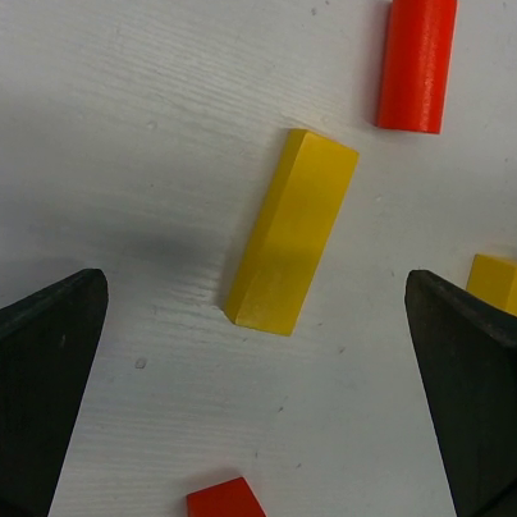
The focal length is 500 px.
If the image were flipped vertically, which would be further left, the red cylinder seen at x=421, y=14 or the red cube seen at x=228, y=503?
the red cube
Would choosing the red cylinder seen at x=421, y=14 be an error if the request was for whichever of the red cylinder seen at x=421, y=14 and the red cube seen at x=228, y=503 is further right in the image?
no
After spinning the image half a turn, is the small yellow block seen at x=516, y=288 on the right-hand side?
no
